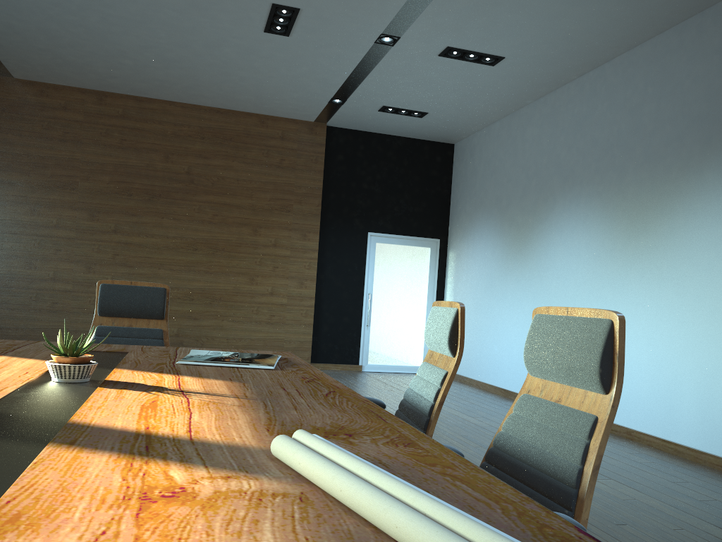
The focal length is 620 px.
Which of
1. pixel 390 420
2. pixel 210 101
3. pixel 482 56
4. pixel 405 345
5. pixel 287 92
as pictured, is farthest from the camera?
pixel 405 345

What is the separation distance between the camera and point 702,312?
16.5ft

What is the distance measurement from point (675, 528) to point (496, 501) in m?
2.91

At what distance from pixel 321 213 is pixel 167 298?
6.04 meters

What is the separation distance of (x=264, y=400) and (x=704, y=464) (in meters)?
4.39

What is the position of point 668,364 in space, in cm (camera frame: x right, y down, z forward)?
(263, 55, 535)

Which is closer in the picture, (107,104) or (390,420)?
(390,420)

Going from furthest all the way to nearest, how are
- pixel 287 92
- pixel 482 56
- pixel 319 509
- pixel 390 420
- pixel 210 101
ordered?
pixel 210 101, pixel 287 92, pixel 482 56, pixel 390 420, pixel 319 509

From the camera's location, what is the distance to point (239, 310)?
9.08 metres

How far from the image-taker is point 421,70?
699cm

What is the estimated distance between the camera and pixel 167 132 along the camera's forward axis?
345 inches

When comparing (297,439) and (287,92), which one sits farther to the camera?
(287,92)

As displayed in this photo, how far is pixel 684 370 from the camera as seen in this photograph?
5.17 metres

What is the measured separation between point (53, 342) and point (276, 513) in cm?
255

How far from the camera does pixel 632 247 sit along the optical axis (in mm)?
5877

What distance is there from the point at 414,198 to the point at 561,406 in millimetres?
8455

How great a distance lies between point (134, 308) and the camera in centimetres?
353

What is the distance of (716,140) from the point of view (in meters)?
5.01

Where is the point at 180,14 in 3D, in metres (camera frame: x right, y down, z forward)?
(-1.72, -2.73, 5.98)

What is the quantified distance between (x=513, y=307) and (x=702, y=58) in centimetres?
355

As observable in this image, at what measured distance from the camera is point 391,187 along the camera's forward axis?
9784 millimetres

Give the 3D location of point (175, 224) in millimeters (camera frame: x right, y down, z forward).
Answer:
(-2613, -1060, 8818)

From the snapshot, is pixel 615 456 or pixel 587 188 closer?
pixel 615 456
